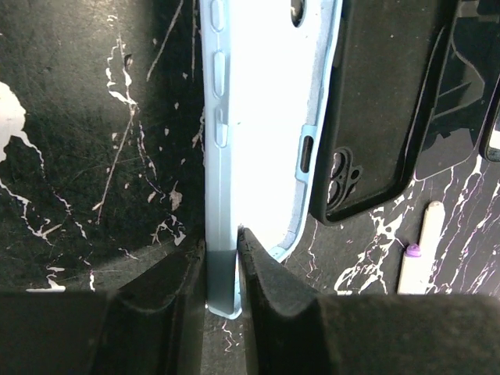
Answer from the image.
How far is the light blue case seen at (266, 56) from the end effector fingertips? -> Roughly 7.4 centimeters
